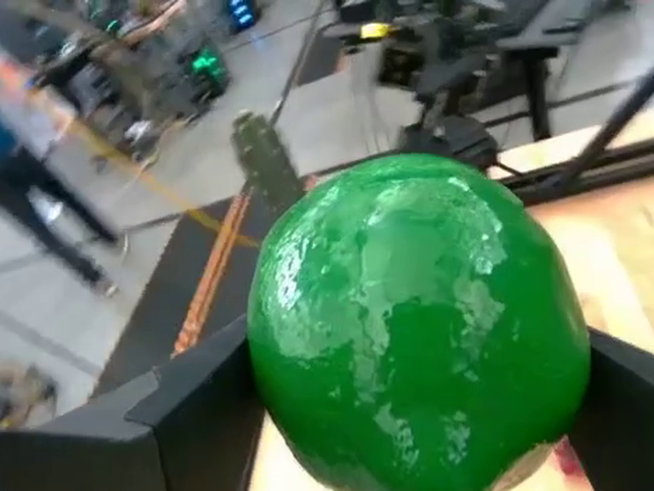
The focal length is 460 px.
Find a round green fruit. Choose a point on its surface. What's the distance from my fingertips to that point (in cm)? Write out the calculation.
Where the fingertips would meet: pixel (412, 336), depth ~ 11.0 cm
Round green fruit: pixel (420, 350), depth ~ 6.9 cm
Forward = object depth - fingertip depth = 6.9 - 11.0 = -4.1 cm
Right of the fingertips ~ -0.2 cm
Down from the fingertips ~ -0.5 cm
Straight-line distance = sqrt(forward**2 + right**2 + down**2) = sqrt((-4.1)**2 + (-0.2)**2 + (-0.5)**2) = 4.1 cm
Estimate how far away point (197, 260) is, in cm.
264.3
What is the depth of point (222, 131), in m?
3.920
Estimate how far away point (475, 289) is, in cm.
7.1
